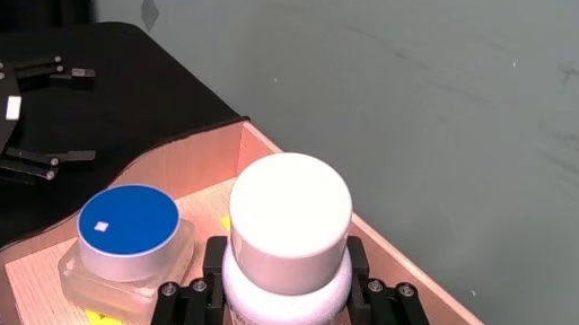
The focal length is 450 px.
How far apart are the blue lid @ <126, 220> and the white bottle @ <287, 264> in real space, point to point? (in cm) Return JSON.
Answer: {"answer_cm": 14.6}
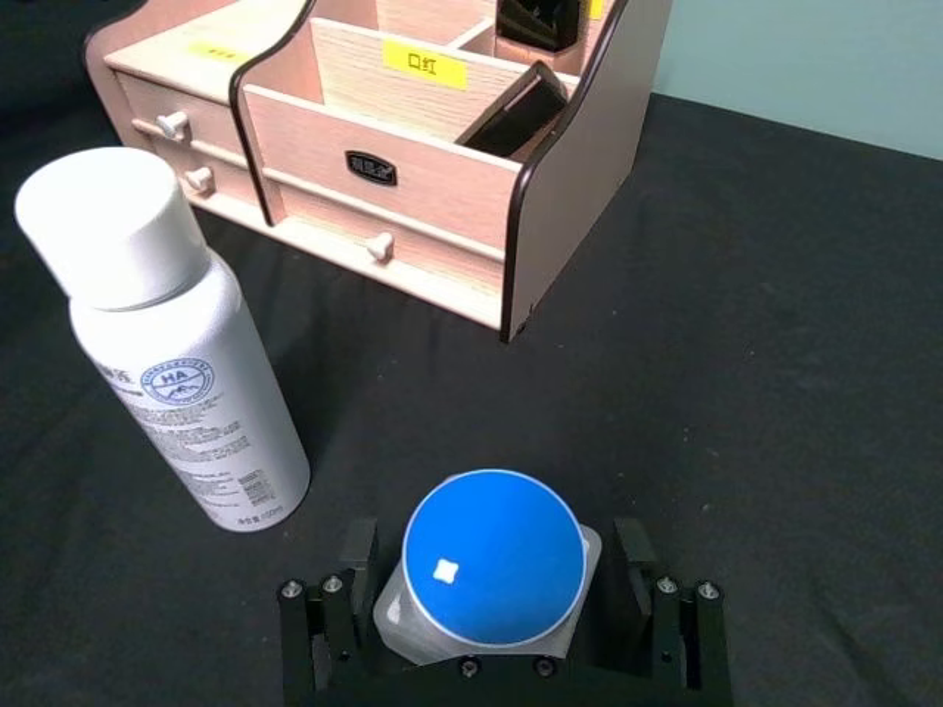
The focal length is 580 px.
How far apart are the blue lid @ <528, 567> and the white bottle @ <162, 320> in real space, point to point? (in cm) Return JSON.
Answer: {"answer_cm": 11.4}
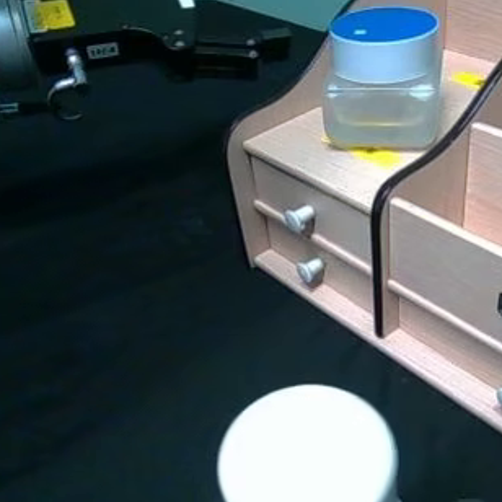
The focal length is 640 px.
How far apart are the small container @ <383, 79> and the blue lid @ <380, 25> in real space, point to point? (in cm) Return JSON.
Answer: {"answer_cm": 3.0}
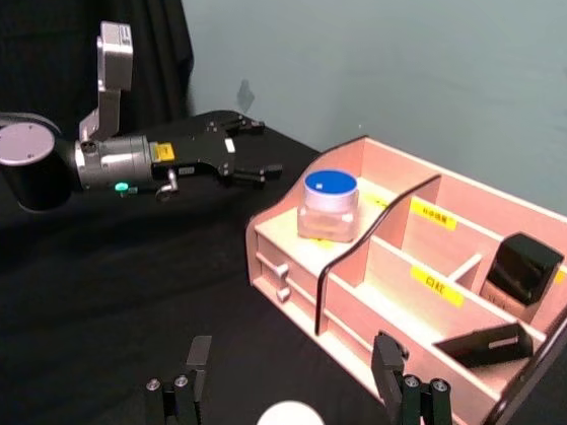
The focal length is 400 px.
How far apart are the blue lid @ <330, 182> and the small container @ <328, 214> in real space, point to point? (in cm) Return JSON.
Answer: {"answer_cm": 3.4}
